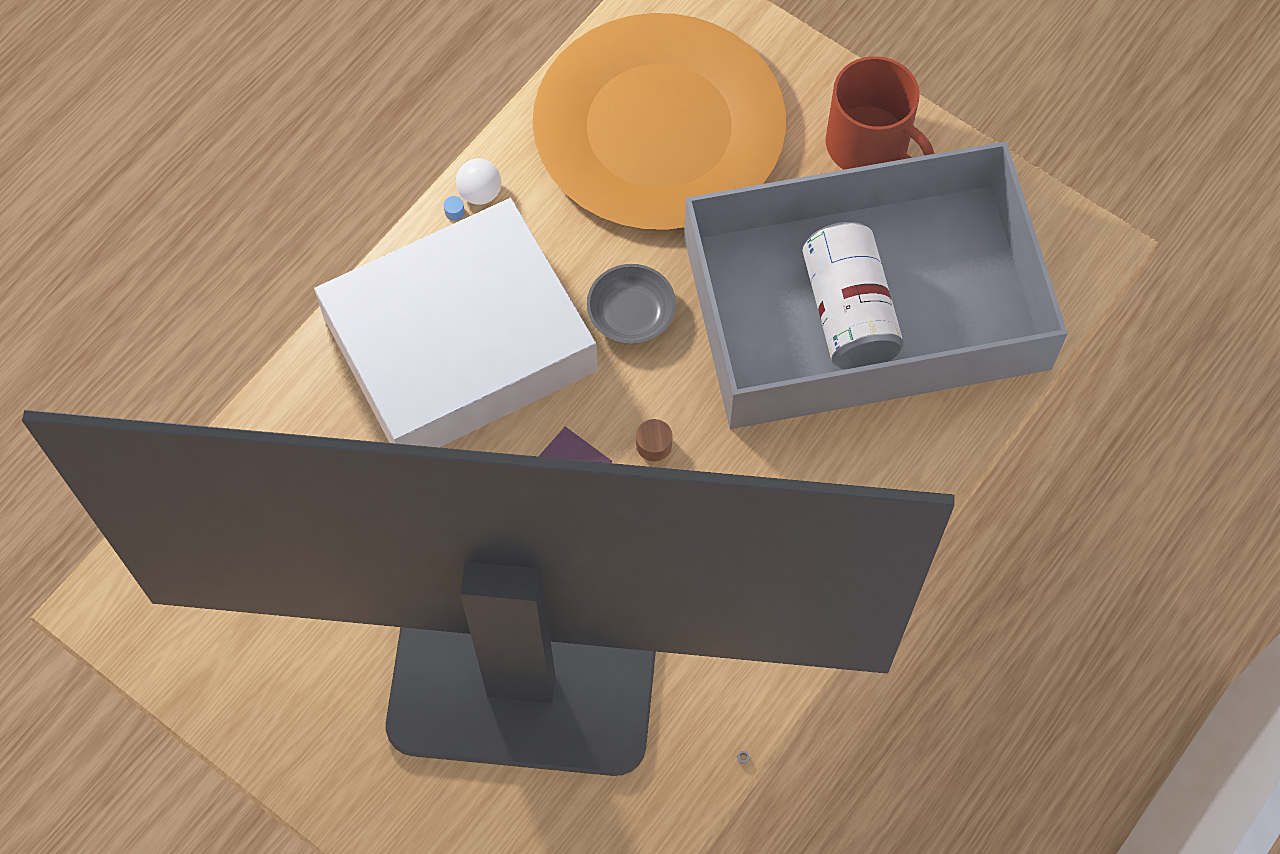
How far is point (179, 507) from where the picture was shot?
4.564ft

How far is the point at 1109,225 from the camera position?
6.106ft

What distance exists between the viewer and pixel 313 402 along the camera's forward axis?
1.789 meters

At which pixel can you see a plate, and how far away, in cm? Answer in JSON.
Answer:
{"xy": [657, 117], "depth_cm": 190.5}

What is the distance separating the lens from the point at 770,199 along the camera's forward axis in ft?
5.949

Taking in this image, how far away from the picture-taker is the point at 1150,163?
9.359 ft

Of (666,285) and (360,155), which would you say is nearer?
(666,285)

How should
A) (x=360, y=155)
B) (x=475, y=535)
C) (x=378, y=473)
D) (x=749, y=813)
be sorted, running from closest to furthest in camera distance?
(x=378, y=473) → (x=475, y=535) → (x=749, y=813) → (x=360, y=155)

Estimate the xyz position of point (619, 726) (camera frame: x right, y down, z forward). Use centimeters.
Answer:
(-1.7, 25.1, 165.9)

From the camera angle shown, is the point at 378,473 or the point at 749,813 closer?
the point at 378,473

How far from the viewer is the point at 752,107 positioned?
6.239 feet

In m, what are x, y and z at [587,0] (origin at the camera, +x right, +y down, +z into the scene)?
(-0.079, -0.640, 2.968)

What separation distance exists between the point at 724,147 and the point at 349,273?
0.383 m

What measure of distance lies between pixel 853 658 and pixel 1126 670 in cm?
110.2

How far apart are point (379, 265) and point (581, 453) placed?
0.249m

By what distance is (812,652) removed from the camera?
155.3 cm

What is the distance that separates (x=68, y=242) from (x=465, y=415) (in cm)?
127.5

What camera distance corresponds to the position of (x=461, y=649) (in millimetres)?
1686

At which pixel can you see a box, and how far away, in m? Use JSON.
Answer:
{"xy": [458, 328], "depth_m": 1.754}
